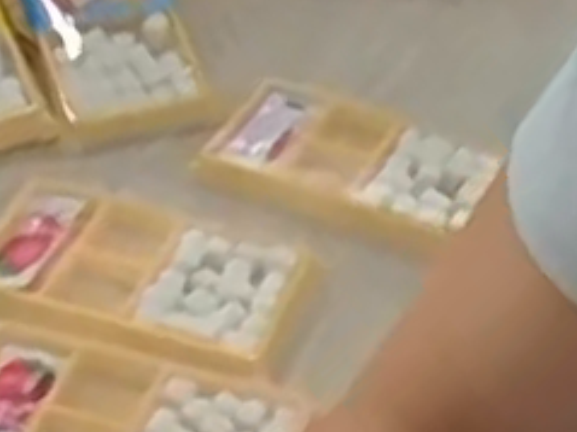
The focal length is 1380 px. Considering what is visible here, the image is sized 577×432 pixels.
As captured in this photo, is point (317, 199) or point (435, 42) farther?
point (435, 42)

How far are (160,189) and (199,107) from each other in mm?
64

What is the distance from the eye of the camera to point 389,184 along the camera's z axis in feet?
2.027

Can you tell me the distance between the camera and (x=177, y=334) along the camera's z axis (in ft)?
1.759

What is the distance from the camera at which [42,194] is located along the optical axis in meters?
0.594

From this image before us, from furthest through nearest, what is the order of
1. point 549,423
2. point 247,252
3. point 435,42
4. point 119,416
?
1. point 435,42
2. point 247,252
3. point 119,416
4. point 549,423

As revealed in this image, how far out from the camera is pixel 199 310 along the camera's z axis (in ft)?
1.797

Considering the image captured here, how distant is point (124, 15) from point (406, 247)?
194 mm

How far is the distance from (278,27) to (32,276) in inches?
9.18

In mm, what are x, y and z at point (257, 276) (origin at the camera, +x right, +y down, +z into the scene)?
(-13, 25, 566)

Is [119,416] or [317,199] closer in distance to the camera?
[119,416]

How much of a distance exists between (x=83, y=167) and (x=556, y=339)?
12.94 inches

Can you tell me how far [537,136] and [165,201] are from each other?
0.298 meters

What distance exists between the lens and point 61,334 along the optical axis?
53.0 centimetres

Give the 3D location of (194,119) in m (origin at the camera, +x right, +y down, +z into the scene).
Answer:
(-0.044, -0.046, 0.654)

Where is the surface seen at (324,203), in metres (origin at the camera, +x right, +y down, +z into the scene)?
(0.016, -0.005, 0.608)

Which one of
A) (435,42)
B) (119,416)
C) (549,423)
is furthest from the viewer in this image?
(435,42)

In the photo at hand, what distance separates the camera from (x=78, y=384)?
511 millimetres

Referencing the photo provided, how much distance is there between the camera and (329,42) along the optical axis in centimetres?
72.0

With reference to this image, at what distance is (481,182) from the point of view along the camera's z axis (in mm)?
617

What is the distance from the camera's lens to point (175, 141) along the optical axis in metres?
0.640
